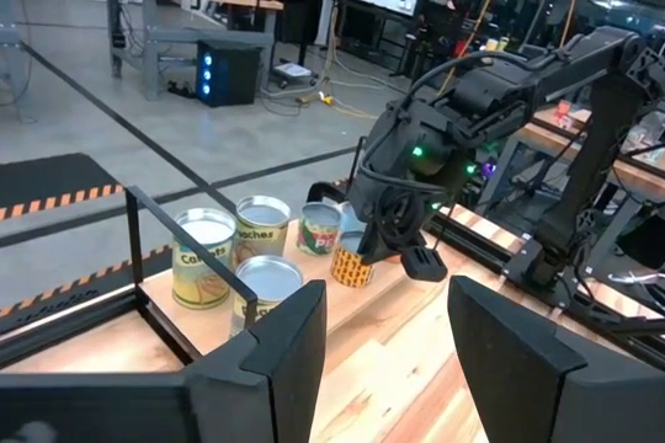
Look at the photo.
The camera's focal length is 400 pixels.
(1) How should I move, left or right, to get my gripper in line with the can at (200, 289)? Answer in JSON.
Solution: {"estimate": "left"}
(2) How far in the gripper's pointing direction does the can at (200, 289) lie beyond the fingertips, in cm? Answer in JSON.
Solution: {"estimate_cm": 30.8}
